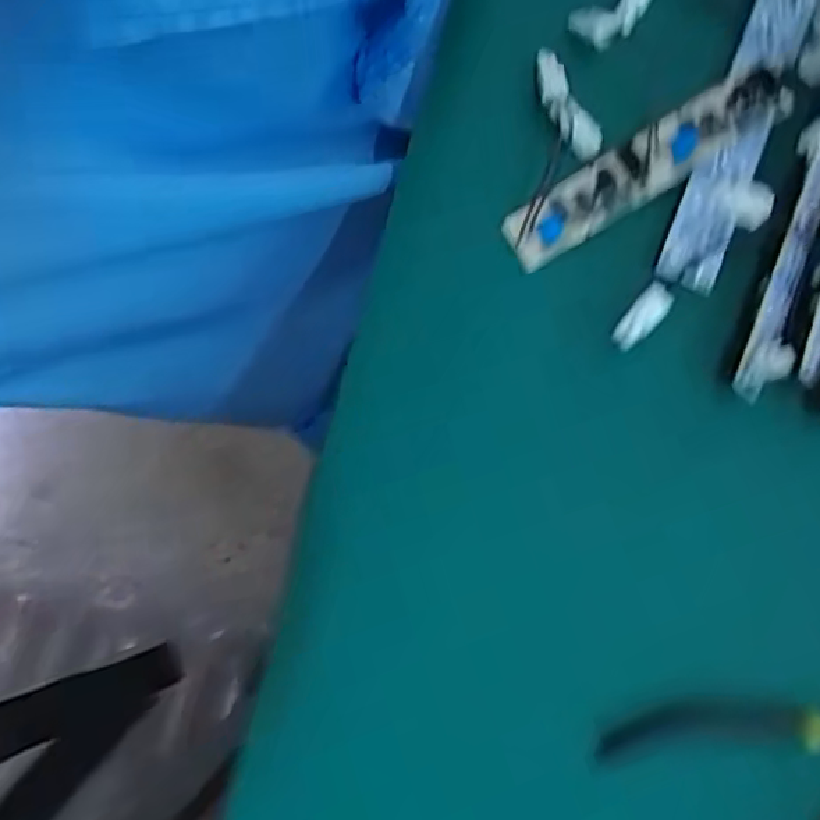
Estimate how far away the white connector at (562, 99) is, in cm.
34.1
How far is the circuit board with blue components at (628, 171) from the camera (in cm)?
33.5
